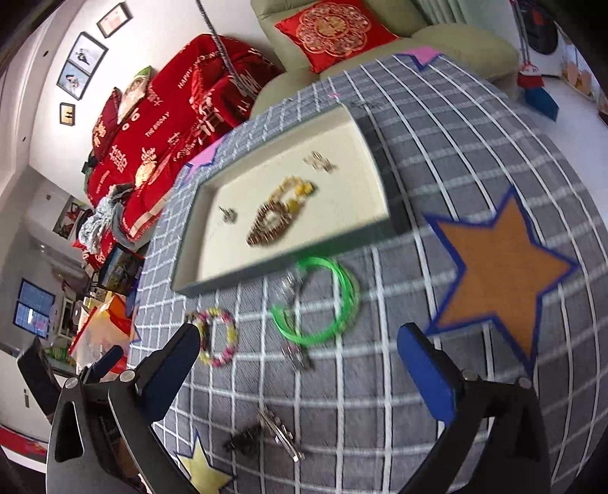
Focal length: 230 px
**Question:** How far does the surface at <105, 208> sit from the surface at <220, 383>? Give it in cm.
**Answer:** 268.1 cm

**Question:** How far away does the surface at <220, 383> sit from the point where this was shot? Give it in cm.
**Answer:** 22.5 cm

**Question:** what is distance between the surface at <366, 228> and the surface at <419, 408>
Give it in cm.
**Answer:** 14.4 cm

